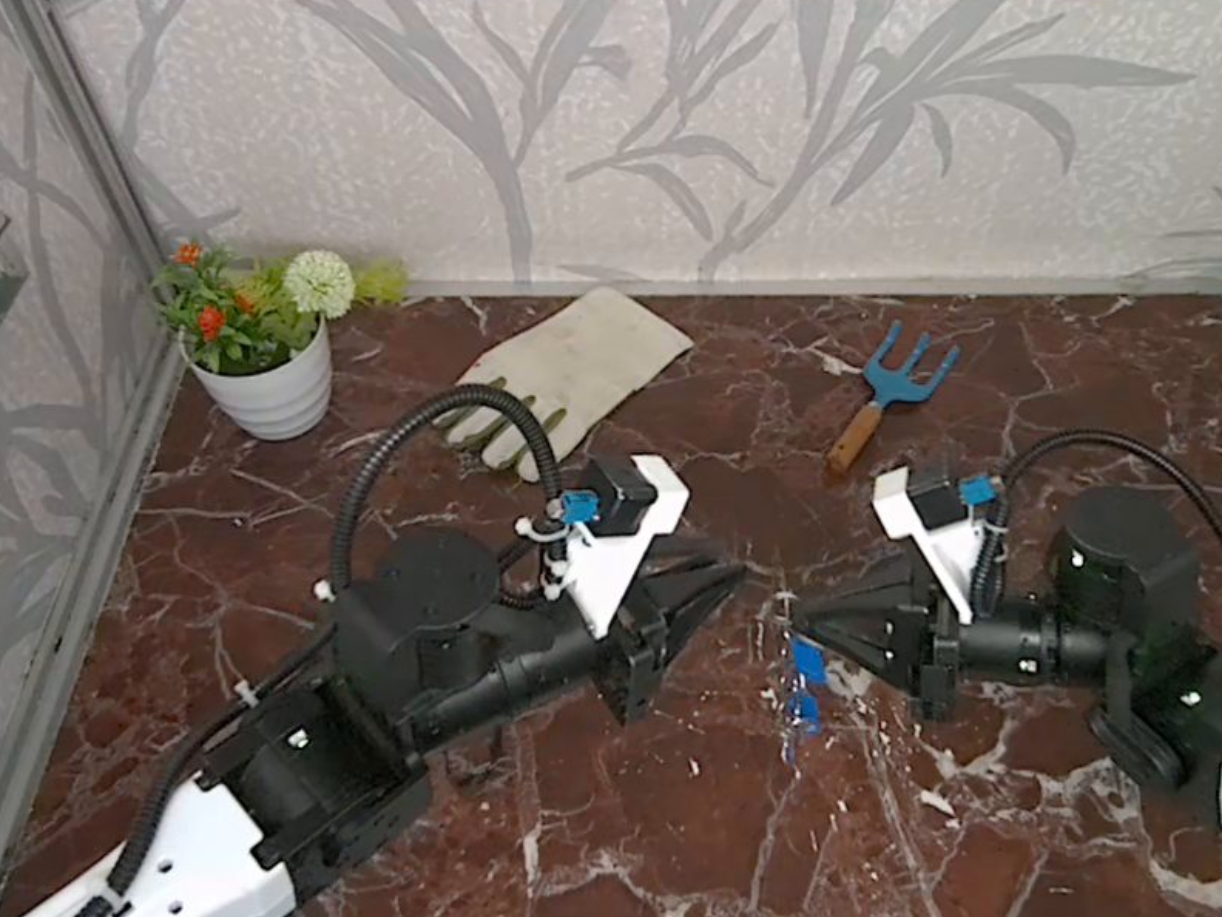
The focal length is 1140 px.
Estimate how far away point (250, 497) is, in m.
1.076
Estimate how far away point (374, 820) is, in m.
0.519
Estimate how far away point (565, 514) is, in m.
0.539
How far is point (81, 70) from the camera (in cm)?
104.6
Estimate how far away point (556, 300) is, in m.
1.230
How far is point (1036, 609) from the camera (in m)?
0.660
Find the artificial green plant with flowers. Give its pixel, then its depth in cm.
(250, 311), 99.7 cm
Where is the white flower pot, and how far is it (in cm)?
(284, 400), 105.9 cm
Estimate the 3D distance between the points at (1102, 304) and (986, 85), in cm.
29.5
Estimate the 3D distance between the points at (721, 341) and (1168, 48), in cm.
51.4
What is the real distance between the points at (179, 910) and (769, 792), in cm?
51.7
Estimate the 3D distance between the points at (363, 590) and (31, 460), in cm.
69.2
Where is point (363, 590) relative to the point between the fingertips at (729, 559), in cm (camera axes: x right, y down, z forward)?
-17.2, -0.9, -15.3
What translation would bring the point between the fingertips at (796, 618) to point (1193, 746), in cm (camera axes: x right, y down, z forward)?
18.5, 3.7, -13.8
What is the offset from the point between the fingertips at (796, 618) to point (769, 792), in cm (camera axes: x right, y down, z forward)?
-0.1, 17.2, 17.8
